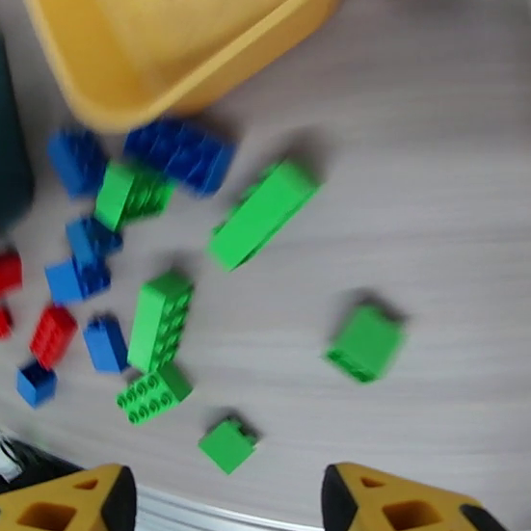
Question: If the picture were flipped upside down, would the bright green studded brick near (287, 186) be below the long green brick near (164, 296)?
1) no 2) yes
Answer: 2

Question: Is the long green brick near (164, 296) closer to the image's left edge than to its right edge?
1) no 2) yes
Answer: 2

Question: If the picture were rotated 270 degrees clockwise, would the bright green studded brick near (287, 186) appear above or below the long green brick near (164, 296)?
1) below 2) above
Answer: 2

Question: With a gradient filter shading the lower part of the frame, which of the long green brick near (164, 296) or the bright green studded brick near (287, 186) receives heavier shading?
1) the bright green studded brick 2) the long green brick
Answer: 2

